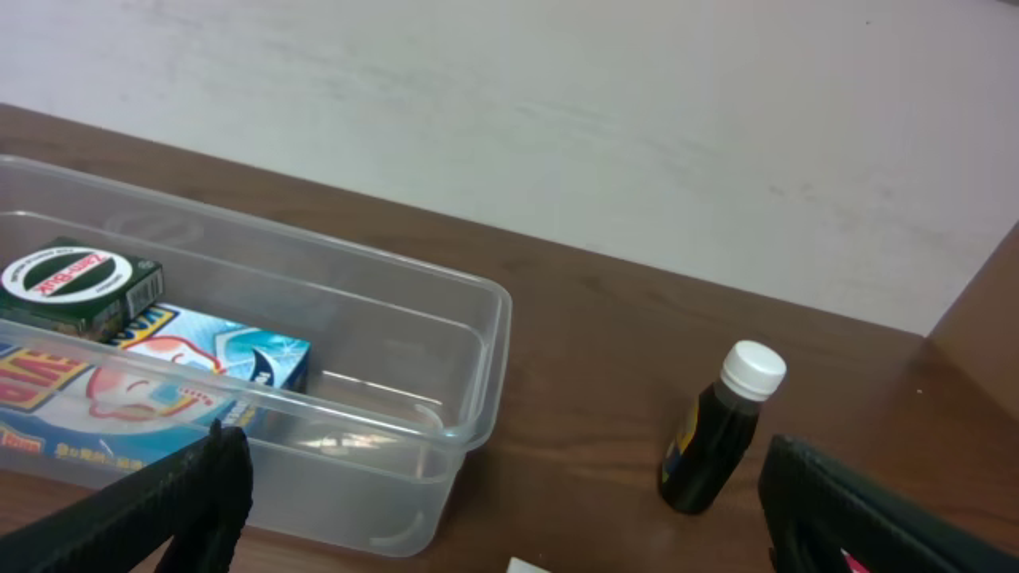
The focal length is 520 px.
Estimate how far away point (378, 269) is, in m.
0.302
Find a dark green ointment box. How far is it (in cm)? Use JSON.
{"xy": [80, 288], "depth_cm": 27.3}
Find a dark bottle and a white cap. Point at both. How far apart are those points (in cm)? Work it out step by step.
Dark bottle: at (709, 444), depth ≈ 29.5 cm
White cap: at (752, 366), depth ≈ 27.8 cm
Difference across the image ≈ 5.0 cm
Depth difference = 29.5 - 27.8 = 1.7 cm
Straight-line distance = √(difference across the image² + depth difference²) = √(5.0² + 1.7²) = 5.3 cm
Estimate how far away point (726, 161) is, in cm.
56.5
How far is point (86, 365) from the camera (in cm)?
20.6
